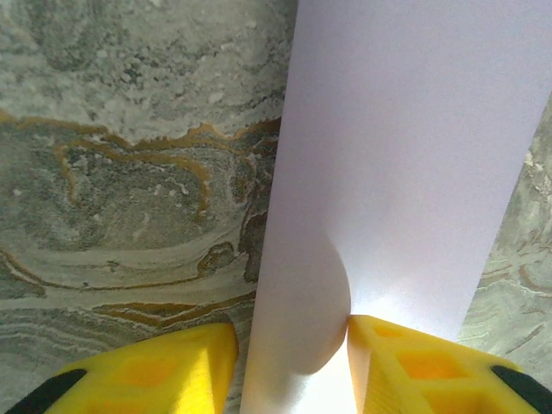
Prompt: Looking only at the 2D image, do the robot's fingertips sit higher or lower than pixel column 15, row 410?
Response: higher

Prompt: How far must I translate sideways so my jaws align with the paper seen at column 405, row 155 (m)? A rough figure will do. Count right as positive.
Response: 0.03

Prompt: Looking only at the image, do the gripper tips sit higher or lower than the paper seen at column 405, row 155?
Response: lower

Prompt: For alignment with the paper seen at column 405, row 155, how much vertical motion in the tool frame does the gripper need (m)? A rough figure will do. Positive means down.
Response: -0.05

